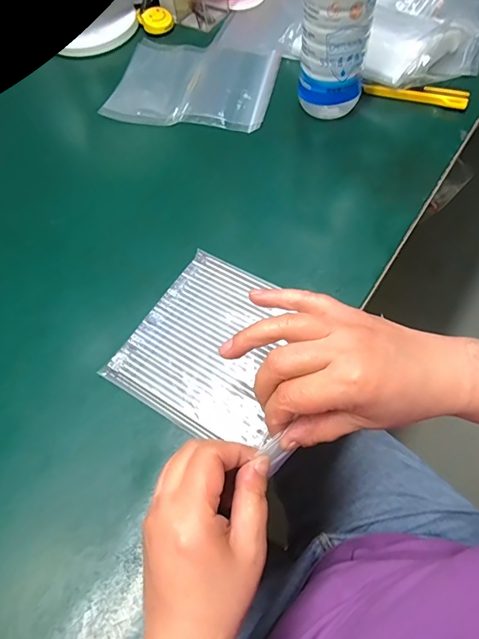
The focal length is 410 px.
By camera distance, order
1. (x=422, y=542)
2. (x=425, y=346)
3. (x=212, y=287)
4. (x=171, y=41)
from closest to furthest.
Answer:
(x=425, y=346), (x=212, y=287), (x=422, y=542), (x=171, y=41)

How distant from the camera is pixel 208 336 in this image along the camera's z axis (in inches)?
12.88

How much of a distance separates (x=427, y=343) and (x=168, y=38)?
57.5 cm

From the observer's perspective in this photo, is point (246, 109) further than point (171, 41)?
No

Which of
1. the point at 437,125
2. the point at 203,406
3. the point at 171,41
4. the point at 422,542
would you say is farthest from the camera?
the point at 171,41

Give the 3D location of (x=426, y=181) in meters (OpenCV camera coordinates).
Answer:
(0.190, -0.140, 0.416)

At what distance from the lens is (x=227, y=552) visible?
0.708 feet

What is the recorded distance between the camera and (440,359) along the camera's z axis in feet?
0.82

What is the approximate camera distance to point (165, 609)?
215 millimetres

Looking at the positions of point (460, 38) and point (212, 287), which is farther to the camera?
point (460, 38)

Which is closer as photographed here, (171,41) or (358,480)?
(358,480)

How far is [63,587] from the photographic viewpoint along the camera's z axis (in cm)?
26.1

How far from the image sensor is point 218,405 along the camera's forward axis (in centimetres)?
29.9

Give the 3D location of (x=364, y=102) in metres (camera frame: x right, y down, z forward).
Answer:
(0.152, -0.264, 0.498)

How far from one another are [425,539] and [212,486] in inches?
11.02

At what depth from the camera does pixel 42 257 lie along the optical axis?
405mm

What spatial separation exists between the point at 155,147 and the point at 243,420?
34.4 centimetres

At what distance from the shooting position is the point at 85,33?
1.949ft

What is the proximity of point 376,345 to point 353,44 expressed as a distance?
1.094 feet

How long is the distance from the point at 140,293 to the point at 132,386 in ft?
0.34

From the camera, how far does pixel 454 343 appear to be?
0.851 ft

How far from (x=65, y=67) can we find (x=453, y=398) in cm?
63.9

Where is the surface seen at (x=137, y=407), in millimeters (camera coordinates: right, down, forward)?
(-79, 68, 319)
